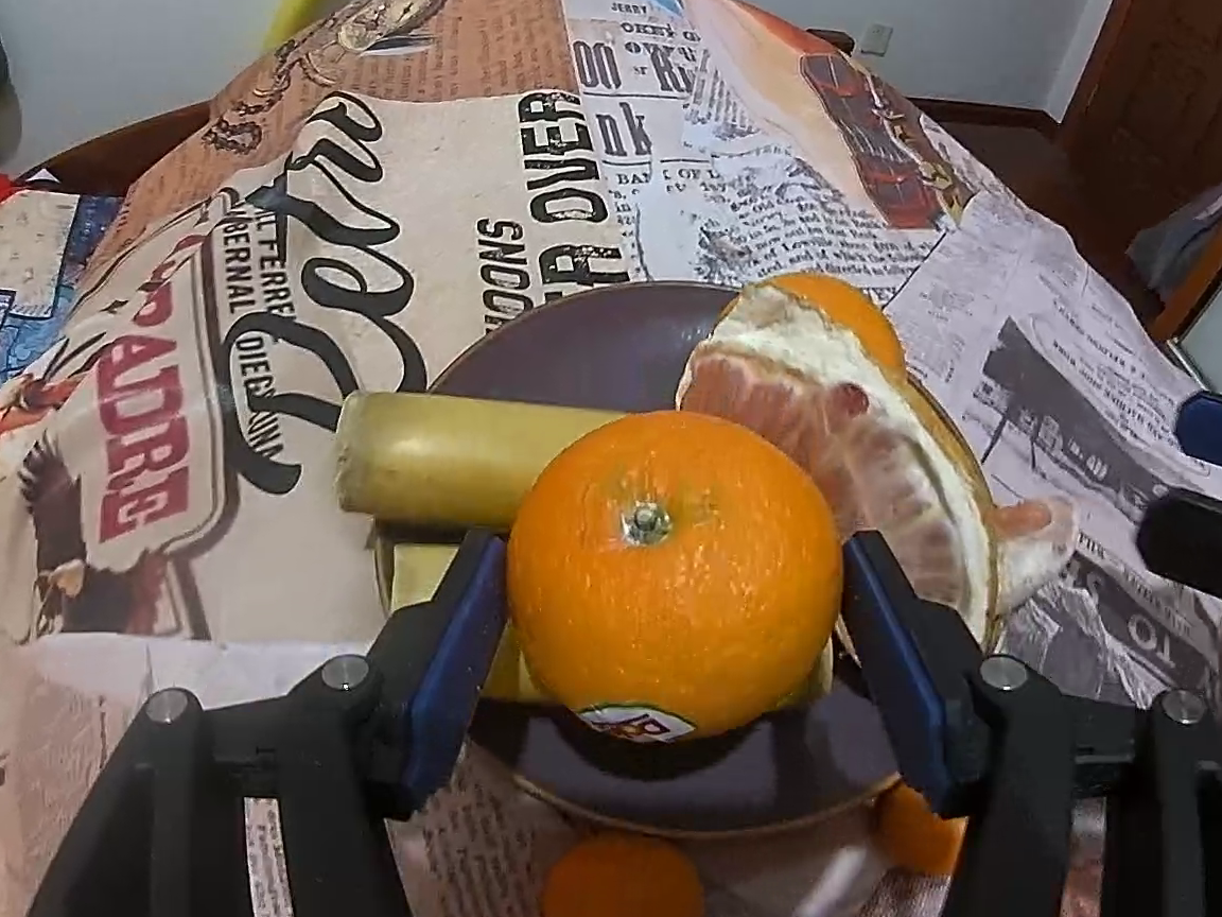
the large orange @ <674, 563> width (real) - 0.057 m
estimated depth of the large orange @ <674, 563> - 0.097 m
depth reading for the newspaper-print cloth @ <467, 151> - 0.344 m
